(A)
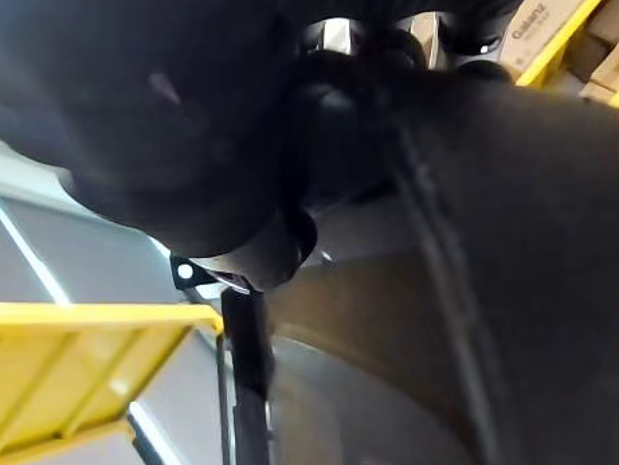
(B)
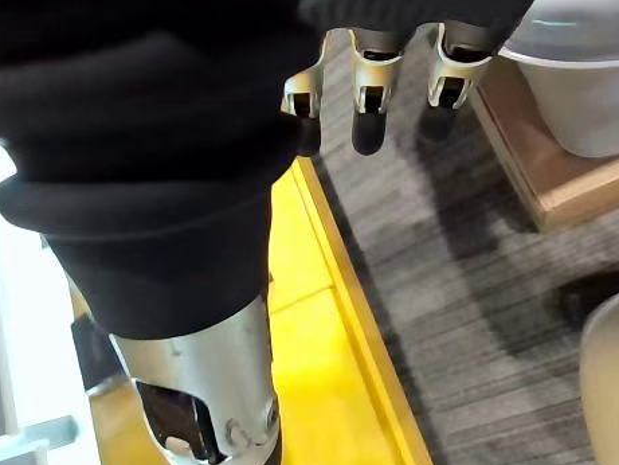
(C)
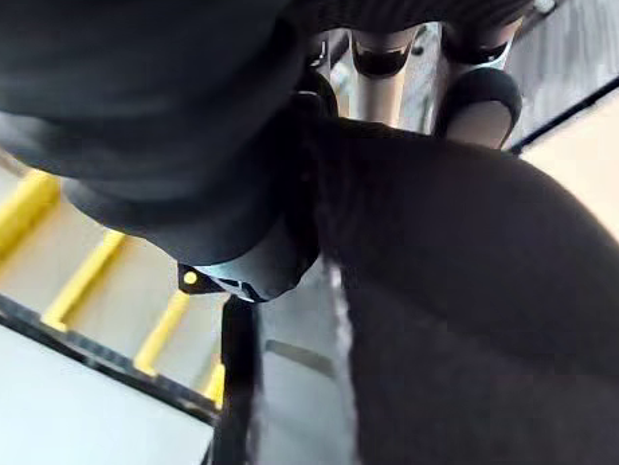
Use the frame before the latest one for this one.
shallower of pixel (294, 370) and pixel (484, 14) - pixel (484, 14)
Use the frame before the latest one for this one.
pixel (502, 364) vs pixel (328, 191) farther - pixel (328, 191)
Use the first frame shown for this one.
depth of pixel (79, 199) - 0.069 metres
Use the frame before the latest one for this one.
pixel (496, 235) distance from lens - 0.584 metres
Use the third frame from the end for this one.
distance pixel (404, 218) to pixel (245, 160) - 0.027 metres
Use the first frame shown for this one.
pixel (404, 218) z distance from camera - 0.065 metres
